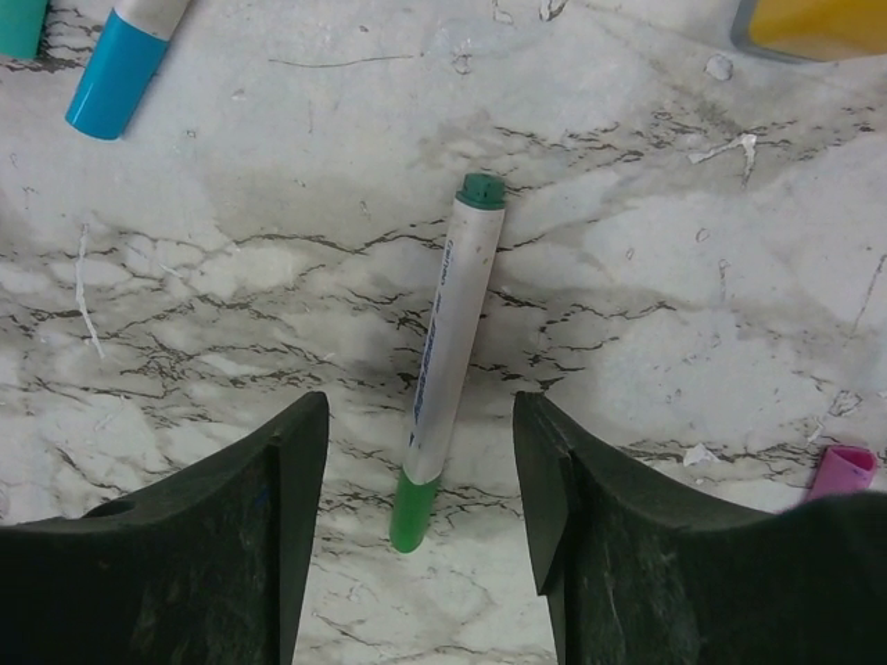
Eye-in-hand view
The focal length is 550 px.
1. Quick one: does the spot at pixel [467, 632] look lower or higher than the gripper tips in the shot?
Lower.
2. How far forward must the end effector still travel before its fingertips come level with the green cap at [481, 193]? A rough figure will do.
0.03 m.
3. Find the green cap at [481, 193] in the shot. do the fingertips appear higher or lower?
Lower.
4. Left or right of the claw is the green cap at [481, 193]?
Right.
